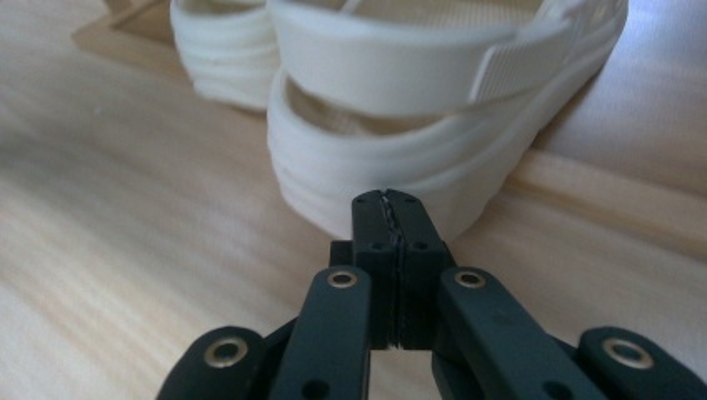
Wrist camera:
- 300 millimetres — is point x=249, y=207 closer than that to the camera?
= Yes.
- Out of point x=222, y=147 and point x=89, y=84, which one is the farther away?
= point x=89, y=84
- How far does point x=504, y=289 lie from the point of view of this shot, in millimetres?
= 67
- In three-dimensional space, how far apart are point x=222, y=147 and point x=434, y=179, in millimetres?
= 131
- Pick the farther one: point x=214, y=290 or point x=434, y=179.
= point x=214, y=290
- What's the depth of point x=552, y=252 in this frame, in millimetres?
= 144
